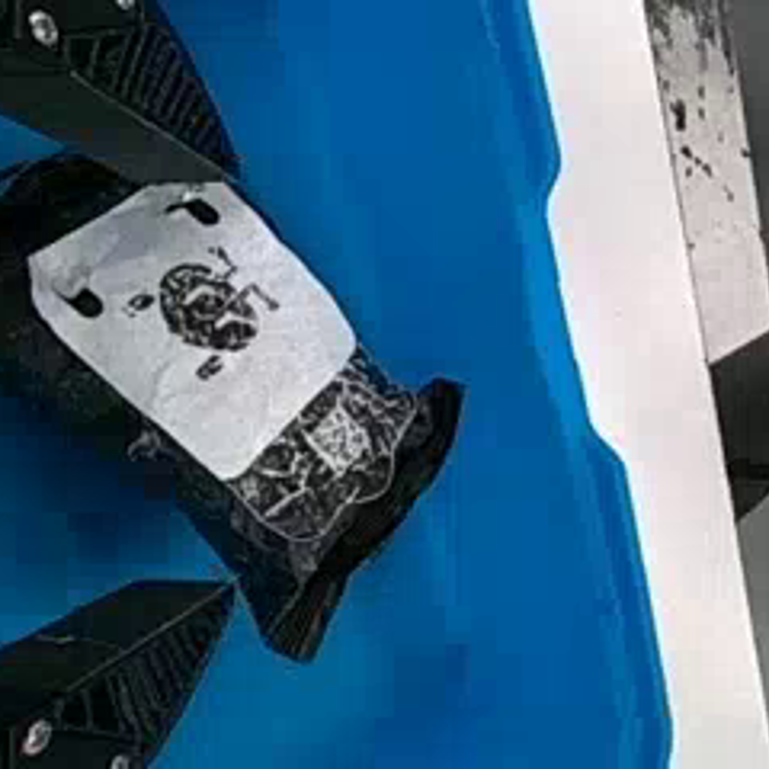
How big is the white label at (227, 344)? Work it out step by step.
True span: about 6.2 cm
Endpoints: (103, 220), (295, 412)
Span in the image = sqrt((295 - 103)^2 + (412 - 220)^2) = 272 px
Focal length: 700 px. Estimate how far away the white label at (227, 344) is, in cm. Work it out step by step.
Distance from the camera = focal length * true span / span in the image = 700 * 6.2 / 272 = 16.0 cm
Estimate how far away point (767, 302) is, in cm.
203.2
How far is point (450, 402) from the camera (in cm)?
21.1
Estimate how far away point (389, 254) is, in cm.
22.0
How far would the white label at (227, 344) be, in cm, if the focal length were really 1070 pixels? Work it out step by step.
Distance from the camera = focal length * true span / span in the image = 1070 * 6.2 / 272 = 24.4 cm
